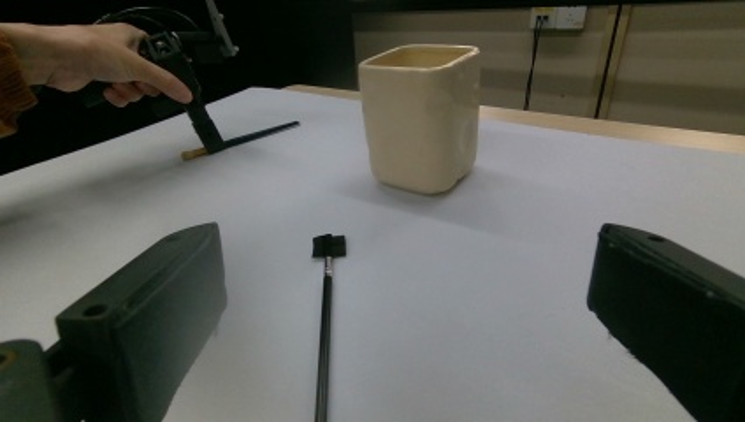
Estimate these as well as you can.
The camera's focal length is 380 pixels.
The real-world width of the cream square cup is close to 3.8 inches.
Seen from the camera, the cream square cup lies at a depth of 10.9 inches.
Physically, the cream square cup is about 5.4 inches in length.
